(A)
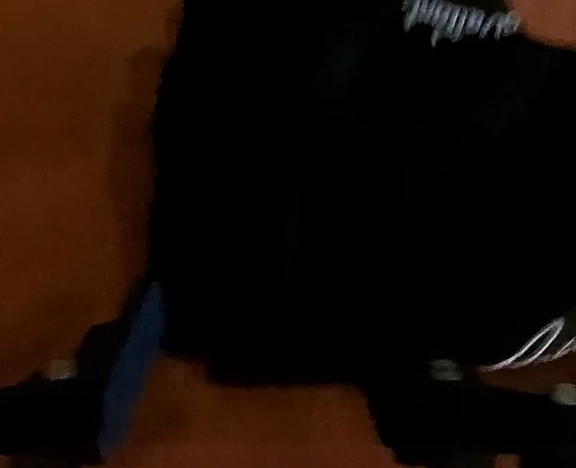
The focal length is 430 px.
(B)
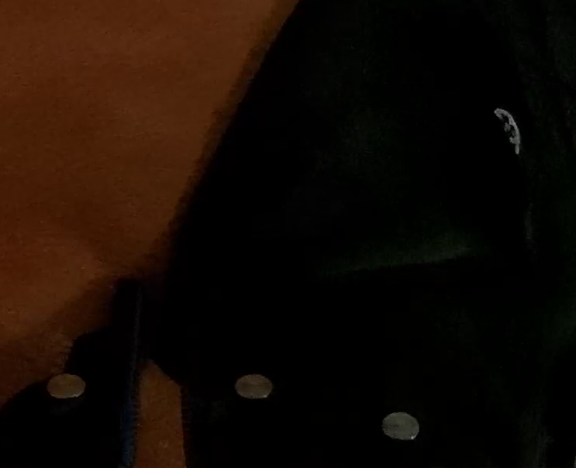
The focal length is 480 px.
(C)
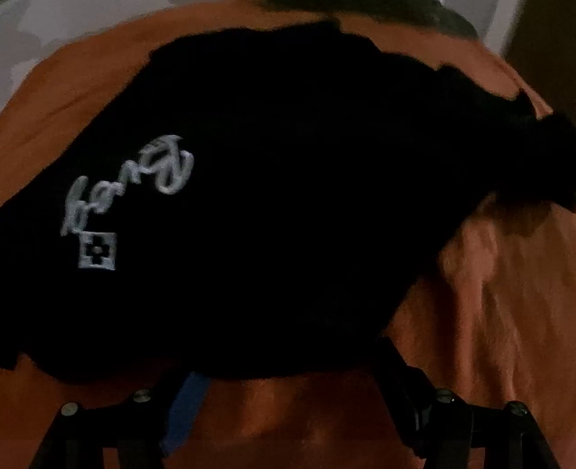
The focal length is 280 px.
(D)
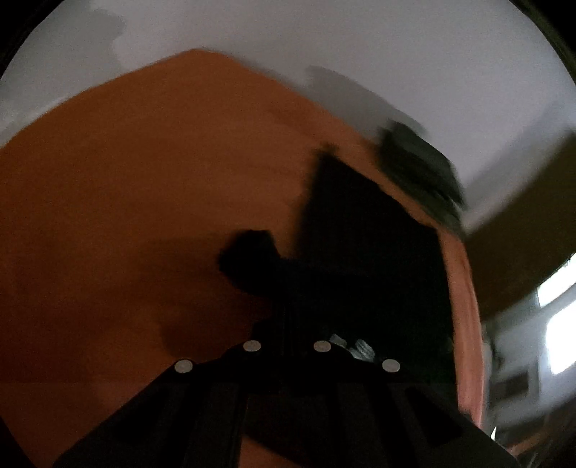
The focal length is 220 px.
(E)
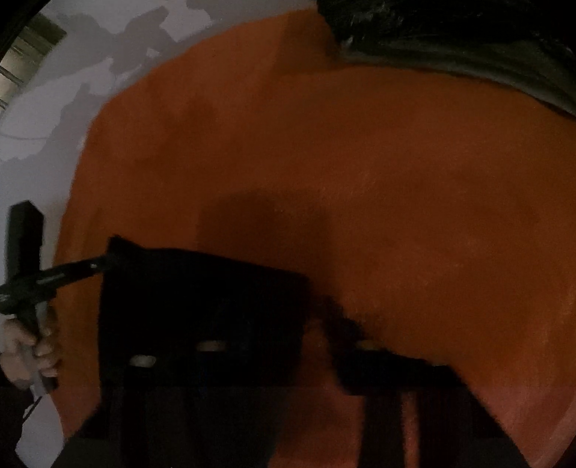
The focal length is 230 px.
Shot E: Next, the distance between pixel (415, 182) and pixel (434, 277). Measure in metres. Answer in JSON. {"answer_m": 0.074}
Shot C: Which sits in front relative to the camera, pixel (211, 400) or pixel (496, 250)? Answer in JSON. {"answer": "pixel (211, 400)"}
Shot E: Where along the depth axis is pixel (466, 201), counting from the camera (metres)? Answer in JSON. {"answer_m": 0.136}
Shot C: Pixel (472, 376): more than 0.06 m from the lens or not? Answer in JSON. {"answer": true}
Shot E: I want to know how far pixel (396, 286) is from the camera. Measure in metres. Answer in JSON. {"answer_m": 0.142}
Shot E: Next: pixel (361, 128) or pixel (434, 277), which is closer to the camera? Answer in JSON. {"answer": "pixel (434, 277)"}
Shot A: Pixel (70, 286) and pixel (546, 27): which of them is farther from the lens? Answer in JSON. {"answer": "pixel (546, 27)"}
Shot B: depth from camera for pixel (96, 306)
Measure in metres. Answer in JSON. {"answer_m": 0.102}
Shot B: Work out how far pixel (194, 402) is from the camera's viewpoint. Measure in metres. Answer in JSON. {"answer_m": 0.081}
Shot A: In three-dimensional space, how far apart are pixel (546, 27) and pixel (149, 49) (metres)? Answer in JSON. {"answer_m": 0.362}
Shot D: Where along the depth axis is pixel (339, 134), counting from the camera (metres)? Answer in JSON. {"answer_m": 0.640}
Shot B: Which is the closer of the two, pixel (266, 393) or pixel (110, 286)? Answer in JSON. {"answer": "pixel (266, 393)"}
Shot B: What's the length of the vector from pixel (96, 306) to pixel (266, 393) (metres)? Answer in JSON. {"answer_m": 0.046}
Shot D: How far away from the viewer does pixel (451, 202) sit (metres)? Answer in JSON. {"answer_m": 0.593}
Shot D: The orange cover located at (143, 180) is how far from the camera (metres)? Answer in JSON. {"answer_m": 0.254}
